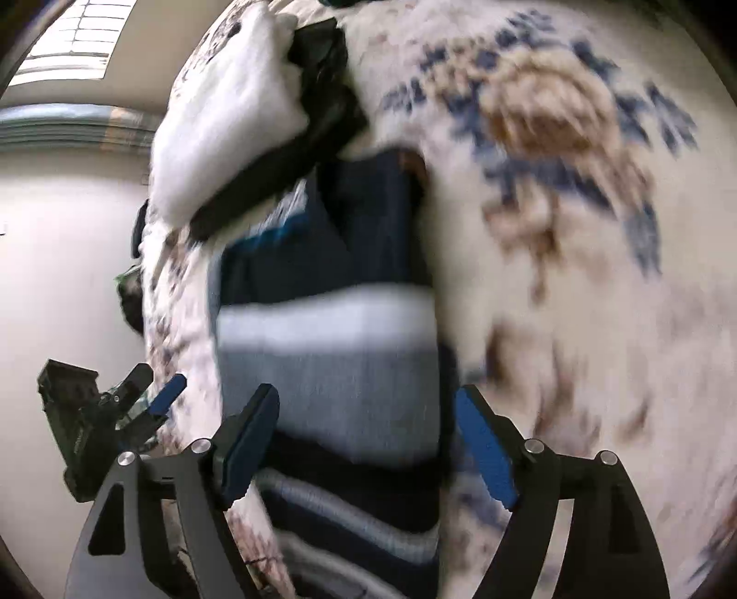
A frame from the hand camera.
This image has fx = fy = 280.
How far away from the viewer does pixel (421, 123) sit?
(A) 19 centimetres
(B) 9 centimetres
=> A
What distance separates pixel (400, 133) from the camera?
(A) 12 centimetres
(B) 20 centimetres
(C) 7 centimetres
=> B
Tell me how far into the scene pixel (220, 227) sits, measured from the camera.
(A) 7 centimetres
(B) 33 centimetres
(C) 15 centimetres
=> B
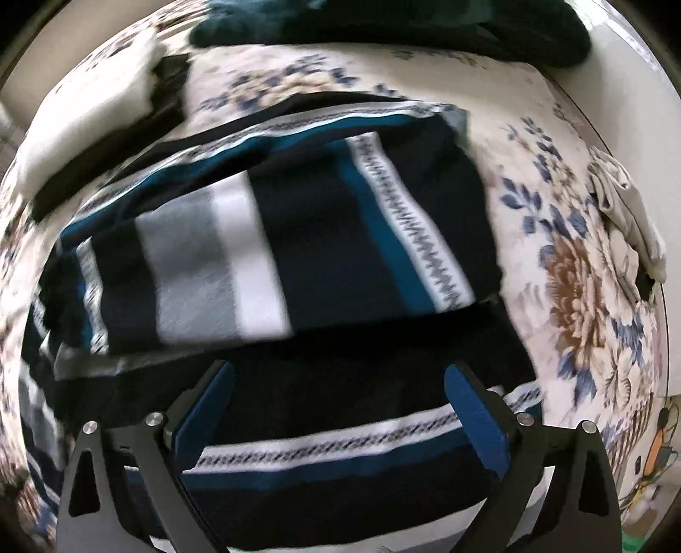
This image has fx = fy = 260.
How far away from the viewer does pixel (563, 266) sit?
(A) 42 centimetres
(B) 22 centimetres
(C) 80 centimetres
=> B
What distance separates pixel (352, 212) from the camera?
(A) 14 centimetres
(B) 20 centimetres
=> B
Tell me how far into the scene pixel (175, 88) sits, measured from the camera.
(A) 13 centimetres
(B) 25 centimetres
=> B
